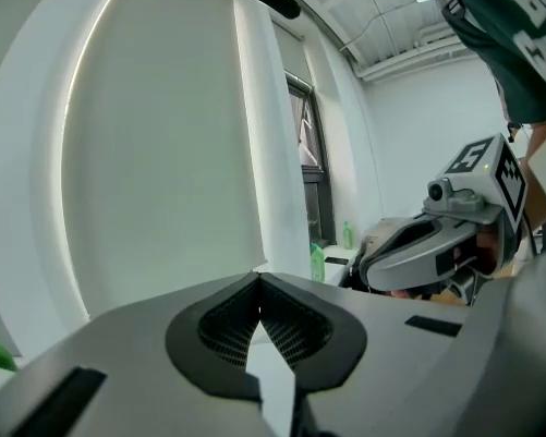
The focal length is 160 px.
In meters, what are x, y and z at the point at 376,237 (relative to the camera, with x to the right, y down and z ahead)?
(0.752, 0.149, 1.118)

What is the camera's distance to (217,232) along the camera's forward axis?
2.143 ft

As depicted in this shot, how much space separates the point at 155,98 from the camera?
1.394 feet

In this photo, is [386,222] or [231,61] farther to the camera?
[386,222]

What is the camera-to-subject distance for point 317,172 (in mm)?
1281

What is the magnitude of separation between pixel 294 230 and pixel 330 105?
115.3 centimetres

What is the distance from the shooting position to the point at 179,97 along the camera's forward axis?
0.485 m

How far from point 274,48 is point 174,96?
548 mm

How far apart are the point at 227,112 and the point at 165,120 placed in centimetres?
28.7

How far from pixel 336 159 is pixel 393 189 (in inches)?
57.89

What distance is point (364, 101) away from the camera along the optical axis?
169.5 cm

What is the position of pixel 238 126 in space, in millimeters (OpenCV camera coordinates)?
(-160, -428, 683)

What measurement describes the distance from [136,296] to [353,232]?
1434 mm

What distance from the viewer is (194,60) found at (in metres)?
0.489

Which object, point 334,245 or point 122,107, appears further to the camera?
point 334,245

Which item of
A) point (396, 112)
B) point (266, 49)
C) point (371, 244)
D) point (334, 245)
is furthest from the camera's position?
point (396, 112)

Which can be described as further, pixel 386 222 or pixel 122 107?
pixel 386 222

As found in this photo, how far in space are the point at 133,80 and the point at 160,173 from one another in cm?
39.4

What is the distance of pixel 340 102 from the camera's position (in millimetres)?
1102

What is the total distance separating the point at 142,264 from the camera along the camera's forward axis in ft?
1.503

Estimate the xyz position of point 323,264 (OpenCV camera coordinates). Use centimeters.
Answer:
(27.8, 25.7, 90.4)

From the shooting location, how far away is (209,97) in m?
0.571

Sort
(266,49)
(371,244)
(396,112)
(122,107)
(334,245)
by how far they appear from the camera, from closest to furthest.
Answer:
1. (122,107)
2. (266,49)
3. (371,244)
4. (334,245)
5. (396,112)
